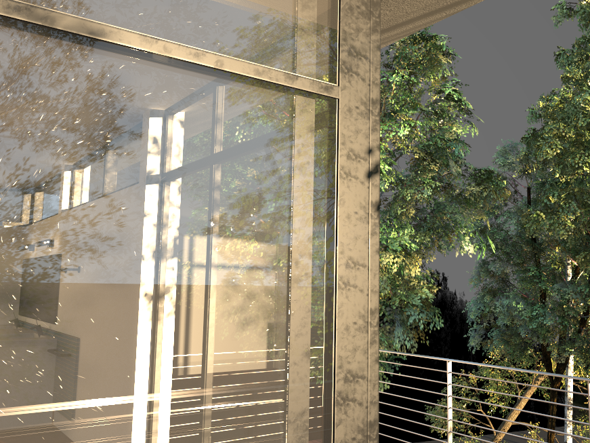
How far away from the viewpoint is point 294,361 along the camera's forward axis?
204cm

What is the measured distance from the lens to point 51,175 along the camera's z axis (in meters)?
1.67

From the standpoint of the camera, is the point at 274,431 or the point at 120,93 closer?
the point at 120,93

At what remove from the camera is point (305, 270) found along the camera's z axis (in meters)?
2.09

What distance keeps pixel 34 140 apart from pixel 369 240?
3.86 ft

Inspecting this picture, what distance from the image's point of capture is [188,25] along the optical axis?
6.31 ft

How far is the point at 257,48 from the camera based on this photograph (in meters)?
2.05

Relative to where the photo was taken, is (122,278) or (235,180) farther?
(235,180)

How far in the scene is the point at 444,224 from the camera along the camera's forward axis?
1167cm

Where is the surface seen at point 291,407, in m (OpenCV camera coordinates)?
(-0.01, 0.62, 2.02)

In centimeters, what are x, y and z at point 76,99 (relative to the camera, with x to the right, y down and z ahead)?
(-61, -34, 172)

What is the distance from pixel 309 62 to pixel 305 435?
51.3 inches

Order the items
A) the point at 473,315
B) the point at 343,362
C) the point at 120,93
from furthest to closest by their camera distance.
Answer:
the point at 473,315
the point at 343,362
the point at 120,93

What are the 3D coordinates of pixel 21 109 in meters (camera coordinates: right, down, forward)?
(-0.72, -0.30, 1.64)

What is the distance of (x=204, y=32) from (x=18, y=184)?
74cm

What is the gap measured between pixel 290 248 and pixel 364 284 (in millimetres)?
341

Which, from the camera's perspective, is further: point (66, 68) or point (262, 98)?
point (262, 98)

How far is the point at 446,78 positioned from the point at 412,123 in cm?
184

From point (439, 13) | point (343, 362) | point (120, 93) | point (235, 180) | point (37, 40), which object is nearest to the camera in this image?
point (37, 40)

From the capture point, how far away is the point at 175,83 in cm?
188

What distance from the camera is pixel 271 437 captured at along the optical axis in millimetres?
1970

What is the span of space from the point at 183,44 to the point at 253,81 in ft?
0.85

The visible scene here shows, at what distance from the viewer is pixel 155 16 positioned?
187 cm
